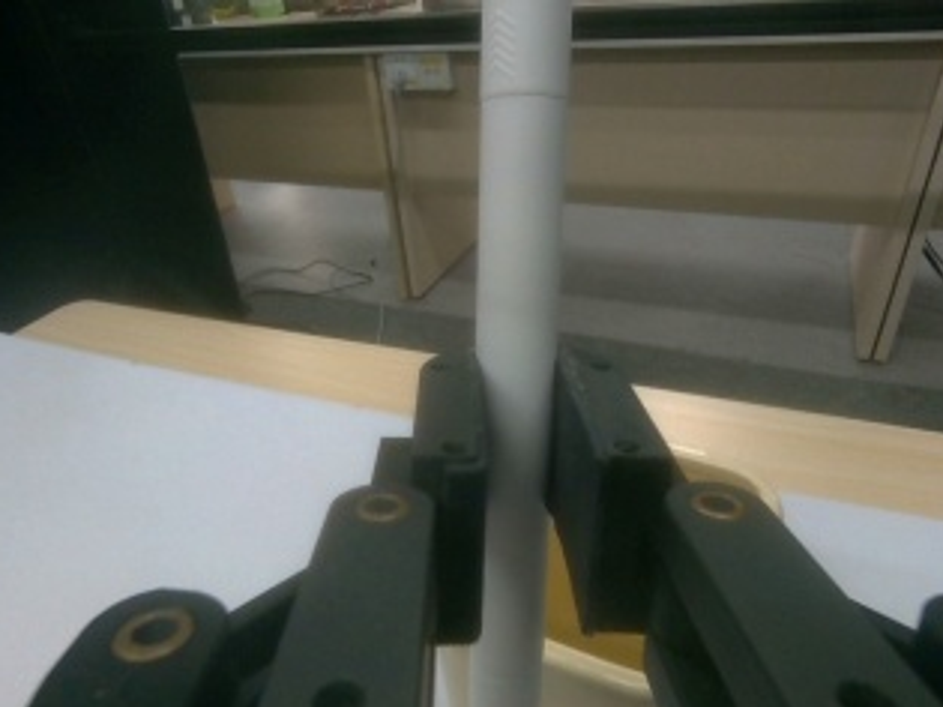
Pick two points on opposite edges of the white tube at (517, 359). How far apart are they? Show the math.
Physical size ≈ 1.0 cm
Endpoints: (479, 358), (550, 360)
Size in pixels = sqrt((550 - 479)^2 + (360 - 358)^2) = 71 px
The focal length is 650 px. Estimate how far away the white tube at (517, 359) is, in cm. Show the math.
Depth = focal length * physical size / size in pixels = 650 * 1.0 / 71 = 9.2 cm
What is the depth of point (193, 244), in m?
1.30
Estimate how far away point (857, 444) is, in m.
0.38
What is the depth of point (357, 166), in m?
1.62
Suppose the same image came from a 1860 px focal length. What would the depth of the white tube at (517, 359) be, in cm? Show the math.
Depth = focal length * physical size / size in pixels = 1860 * 1.0 / 71 = 26.2 cm
